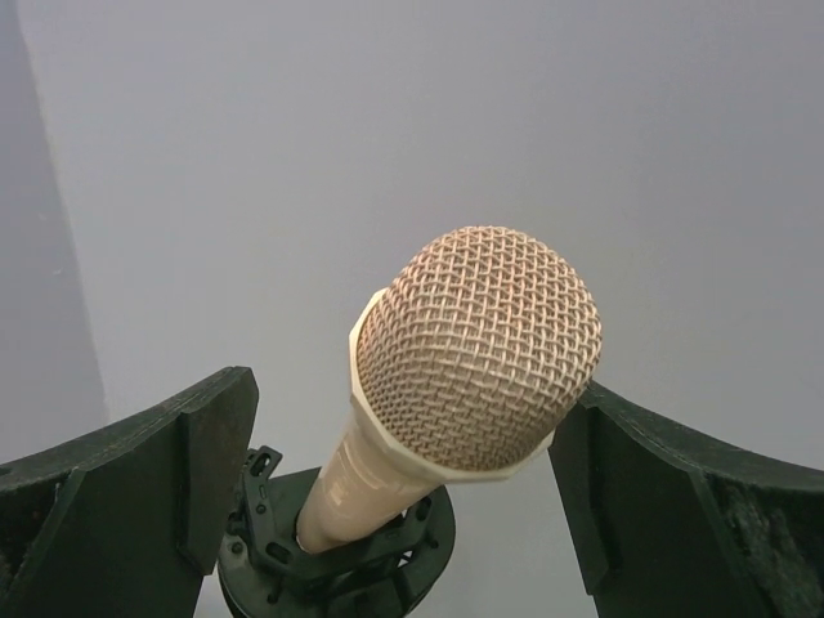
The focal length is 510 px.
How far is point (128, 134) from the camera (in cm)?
33.6
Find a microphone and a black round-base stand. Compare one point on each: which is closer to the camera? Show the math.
Microphone: pixel (477, 350), depth ≈ 9.1 cm
Black round-base stand: pixel (379, 576), depth ≈ 21.2 cm
Comparison: 9.1 < 21.2
Closer to the camera: microphone
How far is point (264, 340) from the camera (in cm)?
34.0
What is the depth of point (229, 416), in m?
0.129
